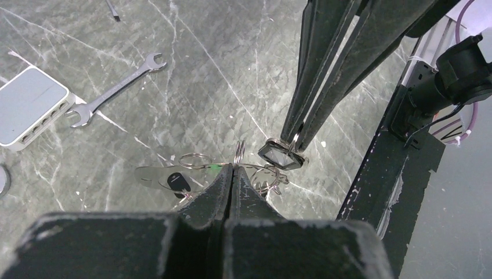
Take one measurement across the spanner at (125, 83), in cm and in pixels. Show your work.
Physical size ≈ 13.8 cm
Opposite edges: (79, 116), (156, 62)
Size in pixels = √((156 - 79)² + (116 - 62)²) = 94 px
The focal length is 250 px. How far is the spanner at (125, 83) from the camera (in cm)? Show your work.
Distance = focal length × physical size / size in pixels = 250 × 13.8 / 94 = 36.7 cm
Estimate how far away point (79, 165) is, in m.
0.335
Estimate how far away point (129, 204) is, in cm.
33.3
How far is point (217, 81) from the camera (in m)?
0.420
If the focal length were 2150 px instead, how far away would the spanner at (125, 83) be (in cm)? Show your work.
Distance = focal length × physical size / size in pixels = 2150 × 13.8 / 94 = 315.6 cm
